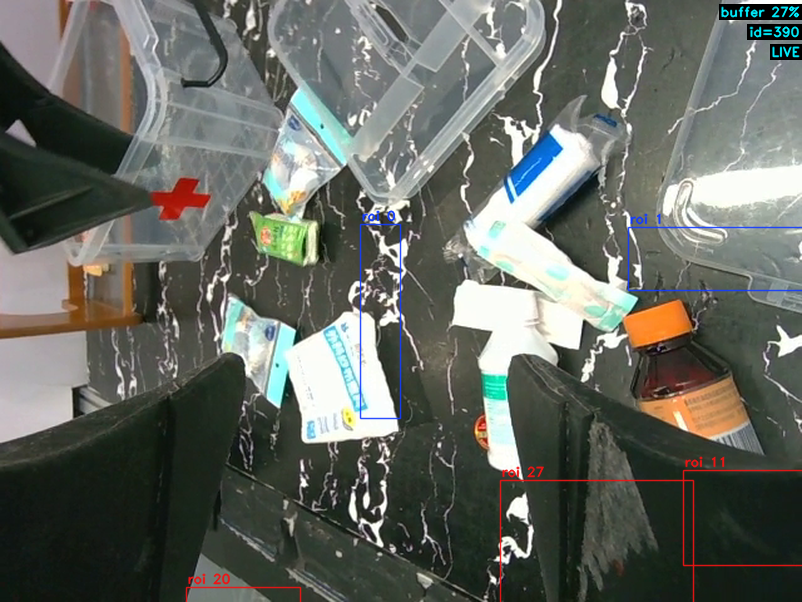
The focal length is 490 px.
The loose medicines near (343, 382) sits 24.2 cm from the gripper's fingertips.
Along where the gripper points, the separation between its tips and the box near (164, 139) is 24.7 cm.
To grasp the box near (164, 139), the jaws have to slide left.
